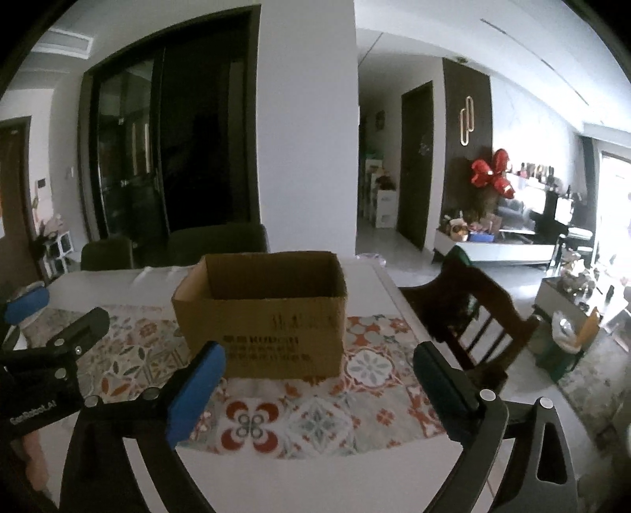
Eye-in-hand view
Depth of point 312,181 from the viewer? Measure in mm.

Looks like 1367 mm.

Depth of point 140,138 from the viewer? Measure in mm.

Looks like 1185 mm.

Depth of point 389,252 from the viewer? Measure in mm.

Looks like 2767 mm.

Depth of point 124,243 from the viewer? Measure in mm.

Looks like 715 mm.

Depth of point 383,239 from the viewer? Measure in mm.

Looks like 3180 mm.

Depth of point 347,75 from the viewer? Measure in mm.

Looks like 1083 mm.

